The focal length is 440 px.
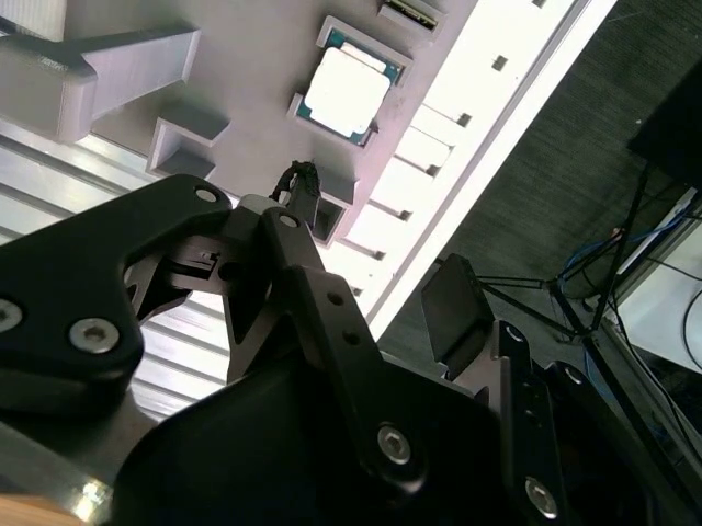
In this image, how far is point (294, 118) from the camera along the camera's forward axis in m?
0.275

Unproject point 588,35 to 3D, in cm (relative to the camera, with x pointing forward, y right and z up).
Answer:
(26.1, 14.5, 13.6)

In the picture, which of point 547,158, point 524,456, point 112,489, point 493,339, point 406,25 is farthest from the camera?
point 547,158

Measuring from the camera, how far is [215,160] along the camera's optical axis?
0.304 metres

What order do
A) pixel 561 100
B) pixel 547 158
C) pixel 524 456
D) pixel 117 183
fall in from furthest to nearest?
1. pixel 547 158
2. pixel 561 100
3. pixel 117 183
4. pixel 524 456

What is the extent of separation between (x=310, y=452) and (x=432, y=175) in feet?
0.885

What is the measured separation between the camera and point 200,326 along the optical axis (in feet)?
1.287

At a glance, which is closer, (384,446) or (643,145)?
(384,446)

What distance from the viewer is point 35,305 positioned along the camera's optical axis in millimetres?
63

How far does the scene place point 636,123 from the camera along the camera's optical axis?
3.598 feet

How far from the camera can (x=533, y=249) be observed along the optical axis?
130.5 cm

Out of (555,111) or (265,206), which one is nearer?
(265,206)

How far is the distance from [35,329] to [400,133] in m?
0.260

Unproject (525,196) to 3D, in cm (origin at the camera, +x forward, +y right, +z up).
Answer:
(121.7, 49.5, 17.7)

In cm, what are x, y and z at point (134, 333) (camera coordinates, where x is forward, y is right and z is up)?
(6.7, -3.3, -1.1)

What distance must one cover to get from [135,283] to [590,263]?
132.8 cm

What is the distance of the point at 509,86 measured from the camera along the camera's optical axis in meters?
0.279

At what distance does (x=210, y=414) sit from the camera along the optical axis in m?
0.067

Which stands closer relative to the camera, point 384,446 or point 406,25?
point 384,446

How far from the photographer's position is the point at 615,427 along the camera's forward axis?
0.350 ft

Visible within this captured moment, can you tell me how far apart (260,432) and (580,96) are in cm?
123.9

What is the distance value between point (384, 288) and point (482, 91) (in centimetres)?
16.9

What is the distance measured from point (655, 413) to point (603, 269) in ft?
1.323
